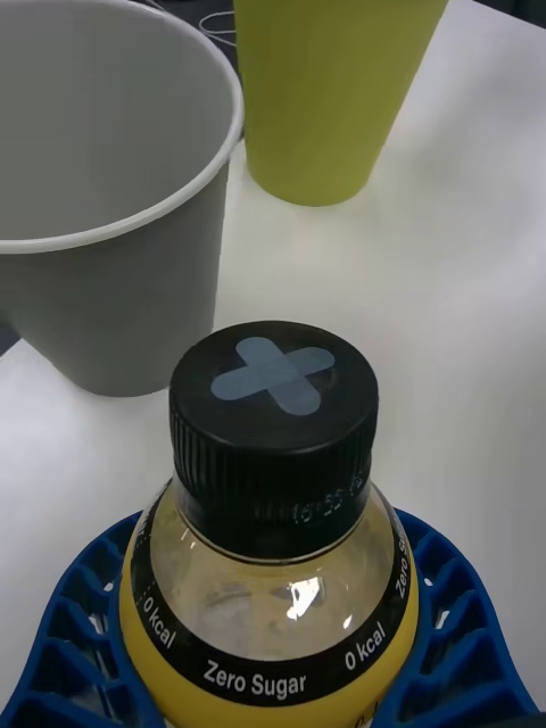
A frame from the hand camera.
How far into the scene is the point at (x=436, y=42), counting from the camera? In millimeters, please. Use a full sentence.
The point at (x=436, y=42) lies at roughly 705 millimetres from the camera.
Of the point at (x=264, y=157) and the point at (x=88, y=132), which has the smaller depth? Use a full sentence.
In the comparison between the point at (x=264, y=157) and the point at (x=88, y=132), the closer to the camera is the point at (x=88, y=132).
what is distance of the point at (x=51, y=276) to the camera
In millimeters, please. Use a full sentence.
In this image, the depth of the point at (x=51, y=276) is roughly 213 millimetres.
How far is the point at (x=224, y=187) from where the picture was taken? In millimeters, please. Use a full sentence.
The range from the camera to the point at (x=224, y=187) is 263 millimetres.
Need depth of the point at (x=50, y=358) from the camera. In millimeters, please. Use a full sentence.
Along the camera's viewing axis, the point at (x=50, y=358) is 332 millimetres out.
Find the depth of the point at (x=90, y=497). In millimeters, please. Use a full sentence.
From where the picture was taken, the point at (x=90, y=497) is about 361 millimetres away.
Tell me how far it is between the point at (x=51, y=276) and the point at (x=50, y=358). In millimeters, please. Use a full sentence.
The 3D distance between the point at (x=51, y=276) and the point at (x=50, y=358) comes to 139 millimetres.
